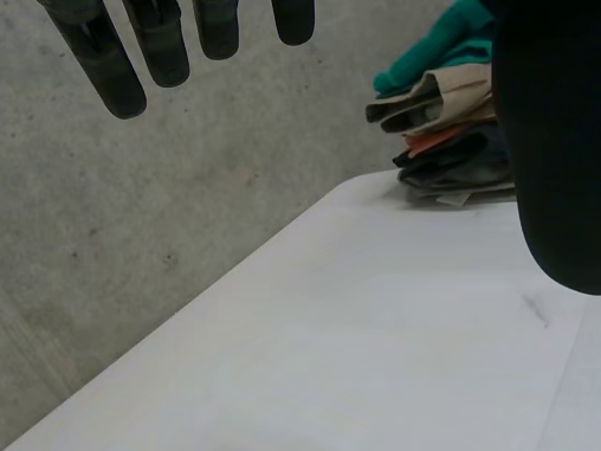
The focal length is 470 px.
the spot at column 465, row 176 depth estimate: 58 centimetres
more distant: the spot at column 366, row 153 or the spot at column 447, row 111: the spot at column 366, row 153
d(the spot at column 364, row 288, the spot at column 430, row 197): 21 centimetres
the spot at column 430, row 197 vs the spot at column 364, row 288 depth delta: 14 centimetres
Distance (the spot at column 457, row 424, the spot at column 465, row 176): 35 centimetres
